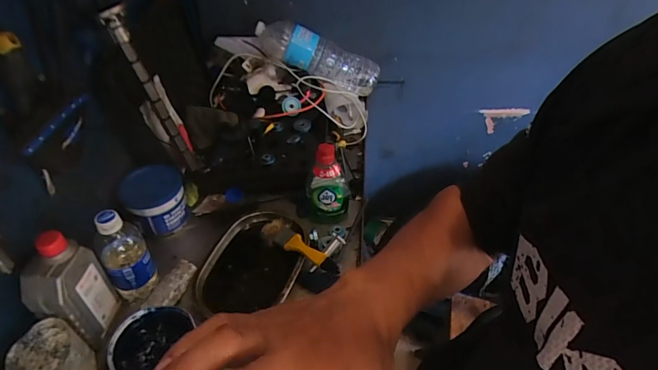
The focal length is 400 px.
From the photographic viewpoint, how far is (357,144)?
2.940 feet

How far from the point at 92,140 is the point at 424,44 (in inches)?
31.20

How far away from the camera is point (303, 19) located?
1.066m

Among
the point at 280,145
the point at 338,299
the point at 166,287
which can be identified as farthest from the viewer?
the point at 280,145

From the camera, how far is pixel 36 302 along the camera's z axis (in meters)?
0.494

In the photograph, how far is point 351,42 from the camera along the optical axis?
974mm

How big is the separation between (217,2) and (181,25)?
14.4 centimetres

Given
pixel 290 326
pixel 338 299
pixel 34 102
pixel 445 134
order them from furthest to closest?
pixel 445 134 → pixel 34 102 → pixel 338 299 → pixel 290 326

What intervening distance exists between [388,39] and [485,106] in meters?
0.331

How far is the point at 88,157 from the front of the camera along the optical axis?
2.022 feet

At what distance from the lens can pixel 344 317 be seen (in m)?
0.258

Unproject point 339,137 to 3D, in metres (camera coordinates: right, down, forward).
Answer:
(0.023, -0.103, 0.873)

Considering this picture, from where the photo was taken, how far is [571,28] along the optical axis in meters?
0.946

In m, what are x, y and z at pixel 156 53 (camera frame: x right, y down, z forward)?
(-0.362, -0.277, 0.839)

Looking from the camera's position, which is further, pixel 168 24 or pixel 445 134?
pixel 445 134

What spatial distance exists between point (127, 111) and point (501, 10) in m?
0.787

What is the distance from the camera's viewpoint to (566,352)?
21.1 cm

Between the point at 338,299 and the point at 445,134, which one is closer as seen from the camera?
the point at 338,299

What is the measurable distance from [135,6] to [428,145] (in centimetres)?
81.3

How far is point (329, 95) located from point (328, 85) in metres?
0.069

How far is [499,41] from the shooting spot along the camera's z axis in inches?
37.28

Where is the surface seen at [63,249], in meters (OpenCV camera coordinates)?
(-0.327, 0.079, 0.492)

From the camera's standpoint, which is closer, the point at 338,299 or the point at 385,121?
the point at 338,299
